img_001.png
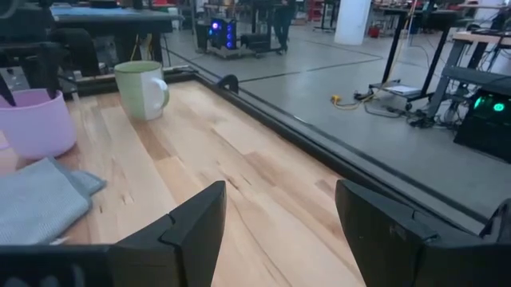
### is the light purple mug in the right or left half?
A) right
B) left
B

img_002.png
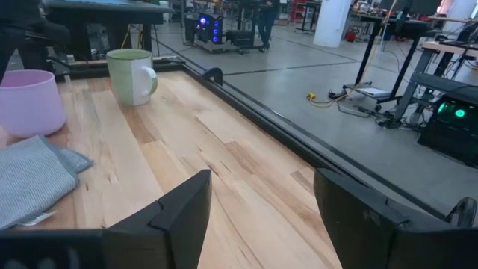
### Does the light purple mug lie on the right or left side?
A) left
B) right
A

